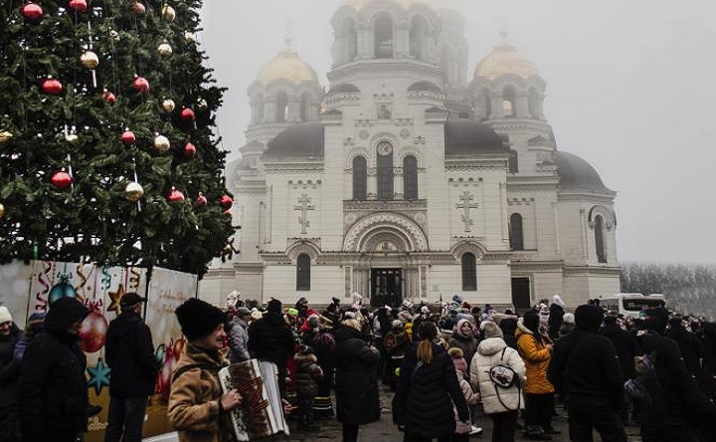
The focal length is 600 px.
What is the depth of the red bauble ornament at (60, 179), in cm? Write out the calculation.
Edge pixels: (50, 179), (72, 179)
True size ≈ 24.3 cm
Apparent size = 72 - 50 = 22 px
Depth = focal length · true size / apparent size = 600 · 24.3 / 22 = 662.7 cm
